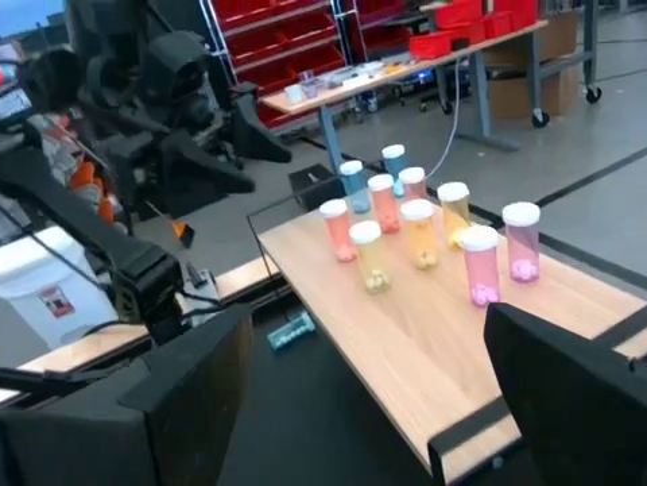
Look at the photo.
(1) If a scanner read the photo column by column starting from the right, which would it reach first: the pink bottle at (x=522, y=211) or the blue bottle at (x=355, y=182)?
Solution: The pink bottle
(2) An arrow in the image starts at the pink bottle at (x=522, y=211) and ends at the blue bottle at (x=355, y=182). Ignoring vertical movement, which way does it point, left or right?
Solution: Left
